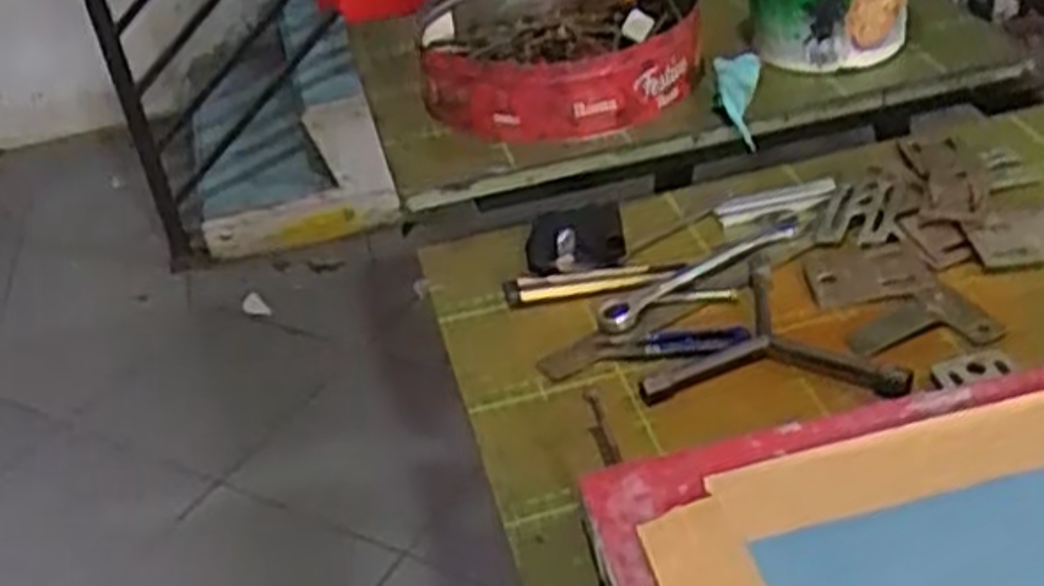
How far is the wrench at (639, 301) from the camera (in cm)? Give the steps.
Opposite edges: (598, 327), (803, 223)
True span parallel to the image plane ≈ 16.0 cm
Span in pixels = sqrt((803 - 598)^2 + (327 - 223)^2) = 230 px
Focal length ≈ 1160 px
Depth = focal length * true span / span in pixels = 1160 * 16.0 / 230 = 80.7 cm
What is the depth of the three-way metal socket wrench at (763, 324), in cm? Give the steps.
Opposite edges: (639, 384), (913, 377)
True span parallel to the image plane ≈ 17.7 cm
Span in pixels = sqrt((913 - 639)^2 + (384 - 377)^2) = 274 px
Depth = focal length * true span / span in pixels = 1160 * 17.7 / 274 = 74.9 cm
